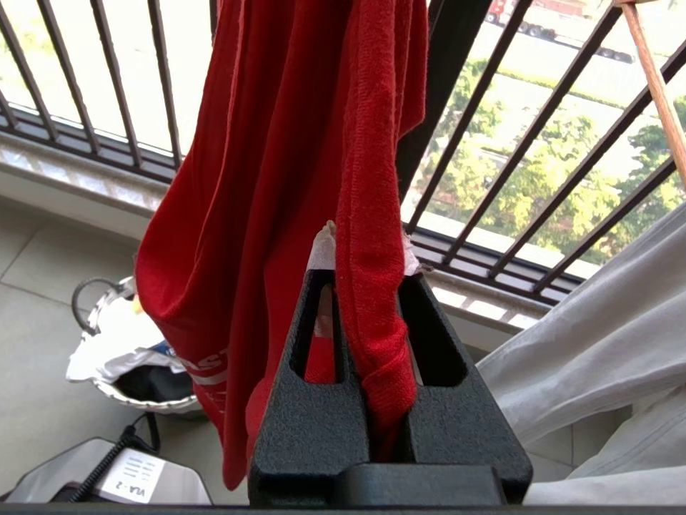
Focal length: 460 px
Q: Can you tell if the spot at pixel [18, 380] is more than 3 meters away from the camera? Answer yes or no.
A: no
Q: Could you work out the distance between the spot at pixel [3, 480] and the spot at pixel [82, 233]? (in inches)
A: 31.7 inches
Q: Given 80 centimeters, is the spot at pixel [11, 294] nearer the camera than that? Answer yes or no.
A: no
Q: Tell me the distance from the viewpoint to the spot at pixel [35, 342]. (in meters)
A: 1.316 meters
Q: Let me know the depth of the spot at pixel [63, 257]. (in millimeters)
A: 1501 millimeters
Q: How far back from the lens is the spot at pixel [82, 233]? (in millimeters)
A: 1572 millimeters
